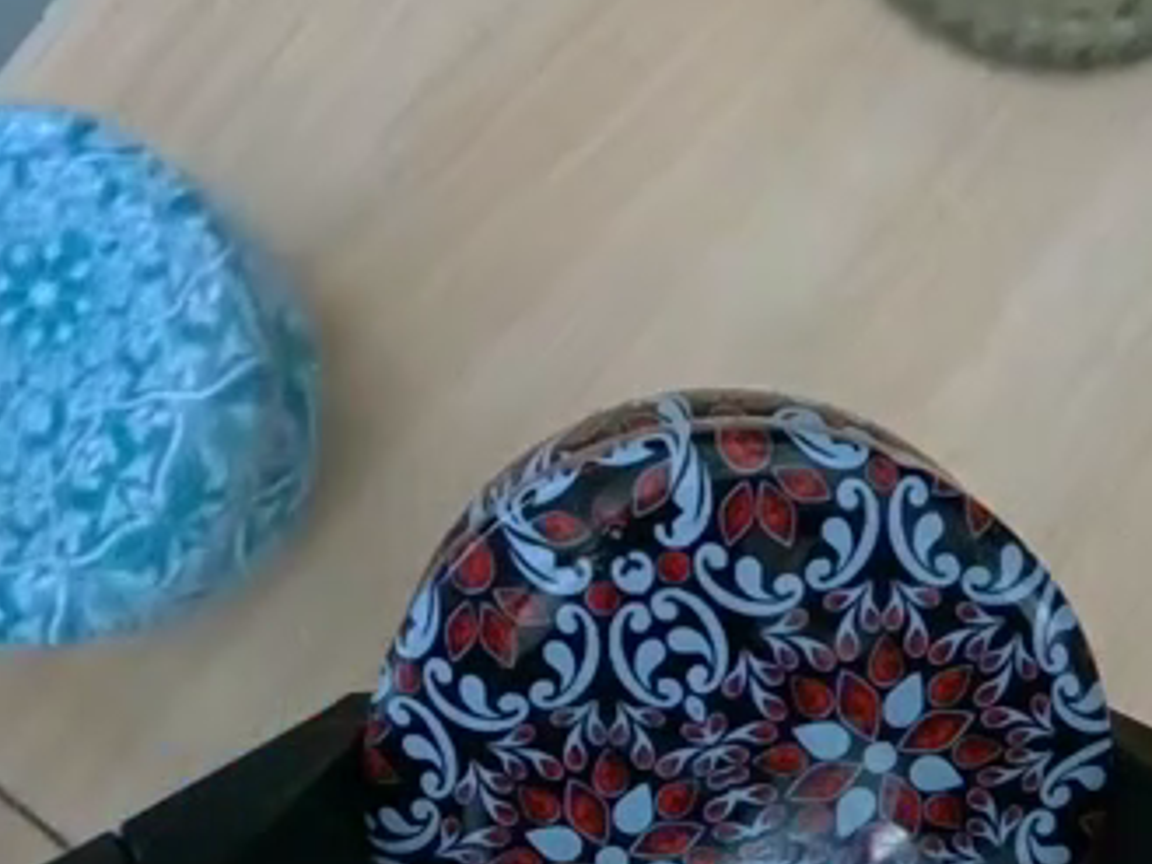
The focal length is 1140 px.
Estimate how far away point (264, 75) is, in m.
0.17
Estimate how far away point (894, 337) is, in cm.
16.4
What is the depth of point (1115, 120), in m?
0.16
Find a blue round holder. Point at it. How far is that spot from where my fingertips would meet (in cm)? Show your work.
Where the fingertips would meet: at (717, 748), depth ≈ 11.0 cm
Blue round holder: at (8, 365), depth ≈ 12.1 cm
Forward = object depth - fingertip depth = 12.1 - 11.0 = 1.1 cm
Right of the fingertips ≈ -7.5 cm
Down from the fingertips ≈ -3.9 cm
Total distance = √(forward² + right² + down²) = √(1.1² + (-7.5)² + (-3.9)²) = 8.5 cm
